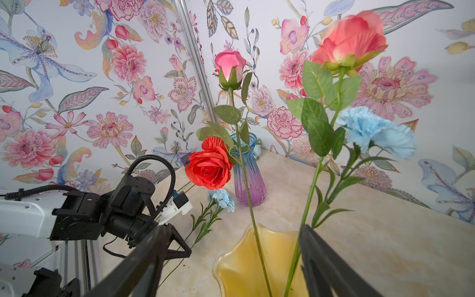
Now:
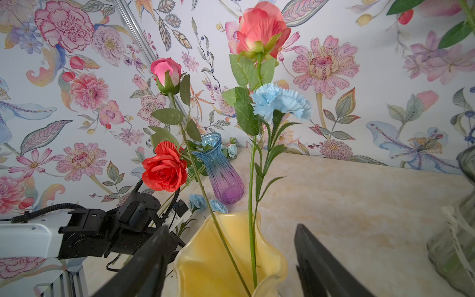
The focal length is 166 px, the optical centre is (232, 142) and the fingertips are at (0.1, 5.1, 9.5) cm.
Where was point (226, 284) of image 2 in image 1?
out of view
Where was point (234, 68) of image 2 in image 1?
[305, 76]
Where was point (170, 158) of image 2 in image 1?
[219, 157]
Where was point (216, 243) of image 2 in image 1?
[252, 256]
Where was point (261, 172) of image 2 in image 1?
[323, 198]
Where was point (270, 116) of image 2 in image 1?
[365, 147]
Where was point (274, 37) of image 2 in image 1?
[370, 54]
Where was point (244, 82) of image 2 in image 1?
[316, 94]
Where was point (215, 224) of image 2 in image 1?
[255, 236]
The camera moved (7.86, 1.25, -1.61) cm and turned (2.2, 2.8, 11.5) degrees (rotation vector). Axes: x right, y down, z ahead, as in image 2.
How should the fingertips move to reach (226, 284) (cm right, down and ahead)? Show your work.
In image 1: out of view, so can't triangulate
Depth ≈ 26.1 cm
Right of the camera ≈ -0.8 cm
Down from the camera ≈ 20.8 cm
From the fingertips = (right, down, depth) - fingertips = (-0.8, 20.8, 26.1) - (0.1, 5.1, 9.5) = (-0.9, 15.7, 16.6) cm
Between the fingers? no
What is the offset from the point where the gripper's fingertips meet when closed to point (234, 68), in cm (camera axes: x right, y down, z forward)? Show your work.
In image 1: (305, 76)
Lens distortion: small
Without the rotation = (305, 76) rotated by (-2.2, -2.8, -11.5) degrees = (281, 72)
Disparity in x = 281 - 234 = 47 px
Pixels from centre = 281 - 232 = 49 px
Depth = (focal length × move right - pixels from centre × move ahead) / disparity = (166 × 7.86 - 49 × (-1.61)) / 47 = (1304.76 - (-78.89)) / 47 = 1383.65 / 47 = 29.4 cm
Right of the camera ≈ 0.4 cm
Down from the camera ≈ -12.1 cm
From the fingertips = (right, down, depth) - fingertips = (0.4, -12.1, 29.4) - (0.1, 5.1, 9.5) = (0.3, -17.2, 19.9) cm
Between the fingers? no
